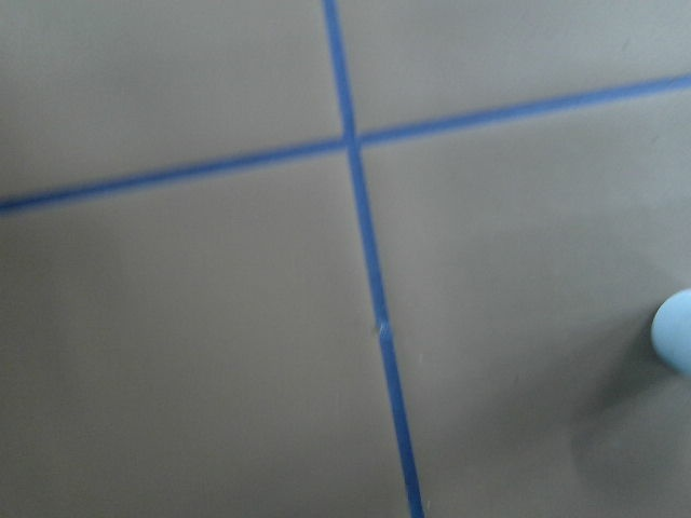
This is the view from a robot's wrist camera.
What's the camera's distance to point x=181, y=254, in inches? 14.0 inches
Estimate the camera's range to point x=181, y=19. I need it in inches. 13.8 inches
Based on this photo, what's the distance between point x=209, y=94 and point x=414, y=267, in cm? 18.8 centimetres
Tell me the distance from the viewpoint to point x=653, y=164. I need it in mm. 356 millimetres
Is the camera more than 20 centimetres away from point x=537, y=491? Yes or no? Yes
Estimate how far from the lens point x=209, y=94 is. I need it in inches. 13.8 inches
